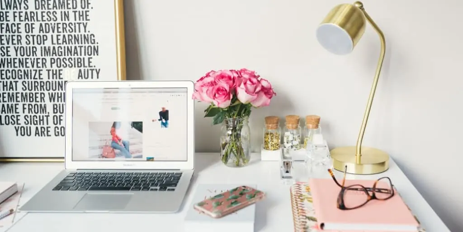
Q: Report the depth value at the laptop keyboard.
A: 1.38 m
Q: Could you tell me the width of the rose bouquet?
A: 0.22 m
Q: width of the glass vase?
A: 0.07 m
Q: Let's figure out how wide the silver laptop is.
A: 0.38 m
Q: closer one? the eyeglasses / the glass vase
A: the eyeglasses
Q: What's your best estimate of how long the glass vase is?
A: 0.12 m
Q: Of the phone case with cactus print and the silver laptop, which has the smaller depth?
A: the phone case with cactus print
